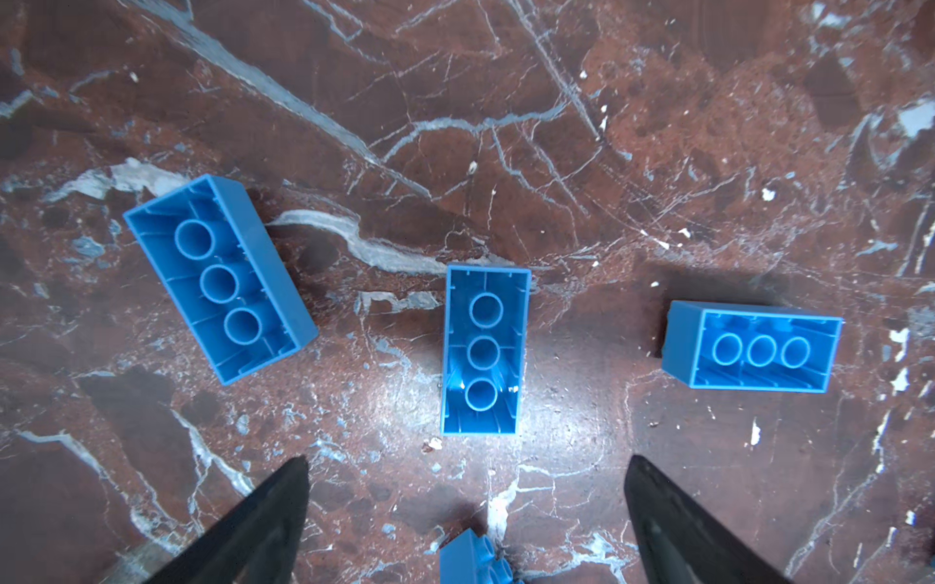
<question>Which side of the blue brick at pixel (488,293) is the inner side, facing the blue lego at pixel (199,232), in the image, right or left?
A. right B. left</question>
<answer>B. left</answer>
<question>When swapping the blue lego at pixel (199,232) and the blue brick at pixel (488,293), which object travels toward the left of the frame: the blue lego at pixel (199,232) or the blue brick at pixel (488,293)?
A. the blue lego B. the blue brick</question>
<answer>B. the blue brick</answer>
